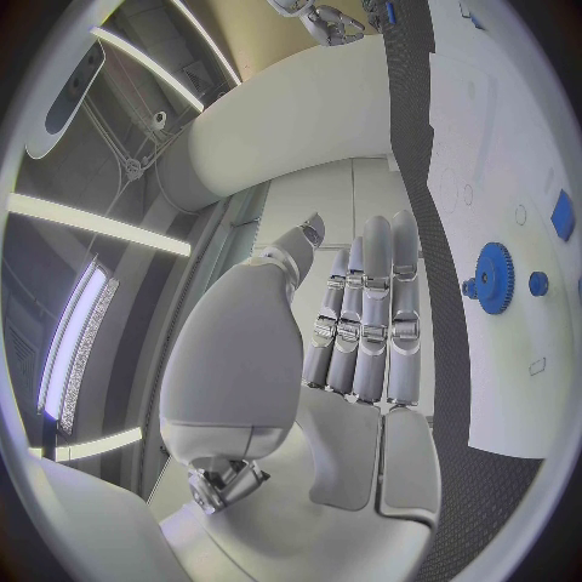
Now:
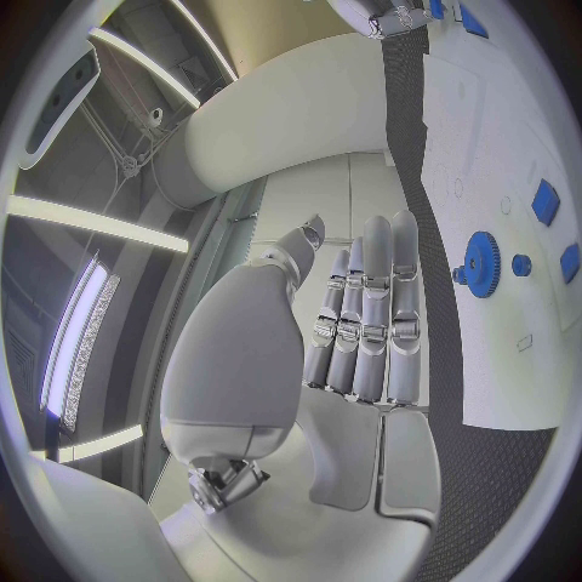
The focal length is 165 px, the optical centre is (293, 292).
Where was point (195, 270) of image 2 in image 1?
[198, 274]
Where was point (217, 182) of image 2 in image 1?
[220, 186]
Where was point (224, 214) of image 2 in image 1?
[227, 218]
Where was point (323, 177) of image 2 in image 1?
[326, 182]
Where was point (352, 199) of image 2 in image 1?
[355, 204]
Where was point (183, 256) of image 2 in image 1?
[186, 259]
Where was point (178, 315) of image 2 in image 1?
[180, 319]
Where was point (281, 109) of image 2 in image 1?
[284, 114]
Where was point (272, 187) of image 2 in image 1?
[275, 191]
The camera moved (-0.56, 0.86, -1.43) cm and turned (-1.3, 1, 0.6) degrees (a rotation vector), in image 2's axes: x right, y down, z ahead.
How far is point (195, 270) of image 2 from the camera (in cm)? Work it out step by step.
Same point in image 1: (198, 274)
Lens distortion: too large to triangulate
Depth by eye ≈ 173.6 cm
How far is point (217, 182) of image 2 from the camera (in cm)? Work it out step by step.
Same point in image 1: (220, 186)
Lens distortion: too large to triangulate
Depth by eye ≈ 152.7 cm
